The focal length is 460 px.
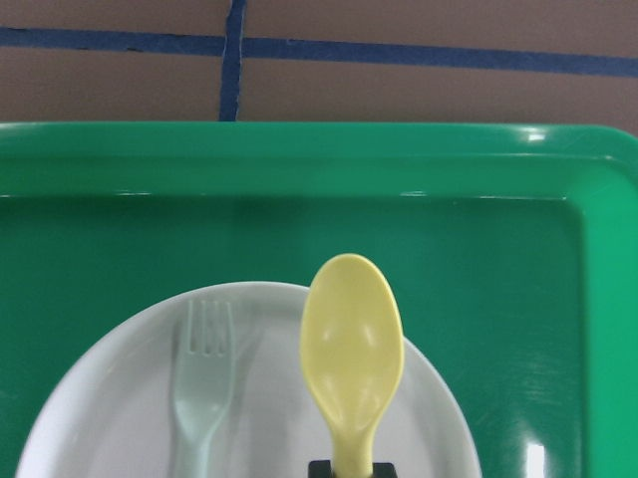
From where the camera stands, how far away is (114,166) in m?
0.19

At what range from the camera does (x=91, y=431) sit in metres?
0.19

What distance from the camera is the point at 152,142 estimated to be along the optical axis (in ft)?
0.60

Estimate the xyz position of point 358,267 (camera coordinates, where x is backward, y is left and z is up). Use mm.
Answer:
(-160, -14, -9)

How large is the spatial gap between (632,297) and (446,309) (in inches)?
3.06

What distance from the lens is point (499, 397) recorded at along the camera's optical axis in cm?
21.0

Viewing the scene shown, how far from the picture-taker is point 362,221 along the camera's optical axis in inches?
8.44

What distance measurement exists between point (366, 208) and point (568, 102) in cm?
11.2

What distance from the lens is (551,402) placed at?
21.0 cm

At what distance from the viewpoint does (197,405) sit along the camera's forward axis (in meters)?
0.20

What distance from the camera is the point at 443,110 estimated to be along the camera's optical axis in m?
0.22

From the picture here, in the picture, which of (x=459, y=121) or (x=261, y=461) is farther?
(x=459, y=121)

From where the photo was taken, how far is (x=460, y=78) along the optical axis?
22.4 cm

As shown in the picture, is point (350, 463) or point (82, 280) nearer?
point (350, 463)

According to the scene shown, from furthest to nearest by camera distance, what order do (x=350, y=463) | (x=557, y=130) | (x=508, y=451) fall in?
(x=508, y=451) > (x=557, y=130) > (x=350, y=463)

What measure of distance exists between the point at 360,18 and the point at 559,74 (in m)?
0.10

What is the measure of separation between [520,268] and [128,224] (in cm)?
18.2

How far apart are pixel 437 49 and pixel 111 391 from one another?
0.707 feet

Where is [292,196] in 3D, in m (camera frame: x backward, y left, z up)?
(-0.213, 0.012, 0.020)

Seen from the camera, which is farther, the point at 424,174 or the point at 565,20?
the point at 565,20

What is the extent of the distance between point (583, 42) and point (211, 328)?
0.734 feet

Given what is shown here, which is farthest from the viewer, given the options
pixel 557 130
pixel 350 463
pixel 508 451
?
pixel 508 451

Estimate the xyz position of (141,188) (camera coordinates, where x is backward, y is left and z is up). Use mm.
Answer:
(-207, 80, 23)
